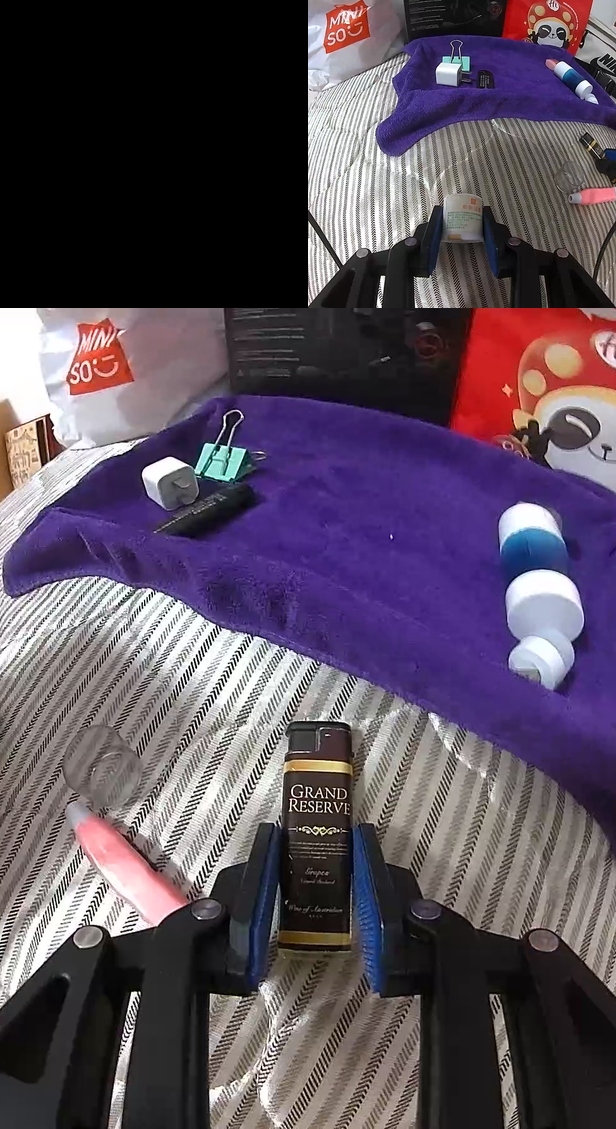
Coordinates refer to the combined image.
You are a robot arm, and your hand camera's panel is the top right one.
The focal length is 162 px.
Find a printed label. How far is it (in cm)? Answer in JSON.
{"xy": [462, 218], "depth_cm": 9.9}
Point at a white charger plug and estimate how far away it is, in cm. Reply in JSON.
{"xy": [447, 74], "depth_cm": 17.5}
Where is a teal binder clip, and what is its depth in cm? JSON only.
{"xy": [455, 58], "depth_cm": 20.2}
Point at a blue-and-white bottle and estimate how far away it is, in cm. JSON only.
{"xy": [571, 77], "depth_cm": 19.8}
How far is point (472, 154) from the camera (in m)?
0.152
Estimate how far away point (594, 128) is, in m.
0.182
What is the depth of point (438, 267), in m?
0.105
